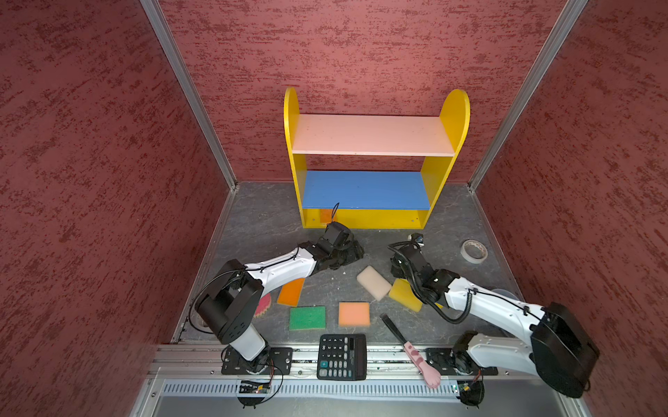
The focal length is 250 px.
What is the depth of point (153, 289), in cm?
75.4
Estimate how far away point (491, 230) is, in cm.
113.3
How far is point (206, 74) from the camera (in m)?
0.88
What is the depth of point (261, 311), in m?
0.83
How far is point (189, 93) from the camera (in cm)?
90.6
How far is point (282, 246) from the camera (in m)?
1.01
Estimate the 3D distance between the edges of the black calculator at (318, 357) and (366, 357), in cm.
14.3
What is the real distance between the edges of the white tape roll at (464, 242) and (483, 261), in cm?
9.4
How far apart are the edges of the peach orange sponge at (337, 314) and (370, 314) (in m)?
0.11
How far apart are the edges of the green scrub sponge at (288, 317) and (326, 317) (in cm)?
12.3
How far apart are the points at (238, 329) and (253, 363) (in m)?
0.25
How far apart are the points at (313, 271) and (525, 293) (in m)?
0.82
